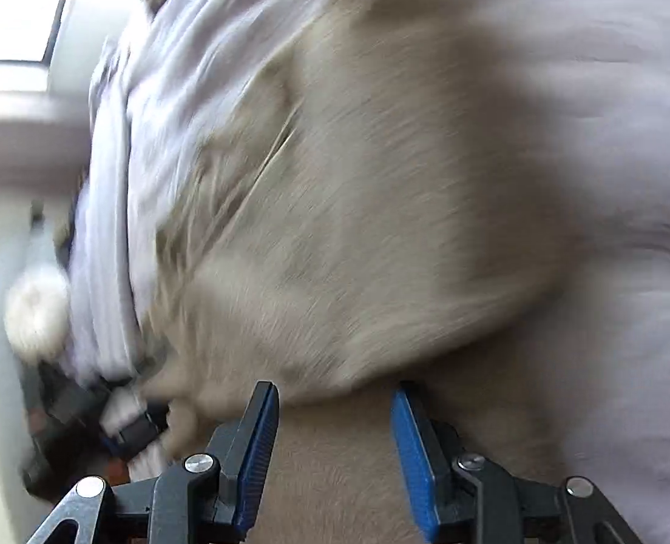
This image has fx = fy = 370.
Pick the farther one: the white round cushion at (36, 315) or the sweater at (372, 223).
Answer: The white round cushion.
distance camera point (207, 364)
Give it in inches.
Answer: ~9.2in.
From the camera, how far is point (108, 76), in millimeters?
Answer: ~953mm.
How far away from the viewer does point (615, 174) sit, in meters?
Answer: ~0.077m.
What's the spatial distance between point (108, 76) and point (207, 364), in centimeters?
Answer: ~122.2cm.
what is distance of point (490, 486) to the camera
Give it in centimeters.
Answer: ~6.4cm.
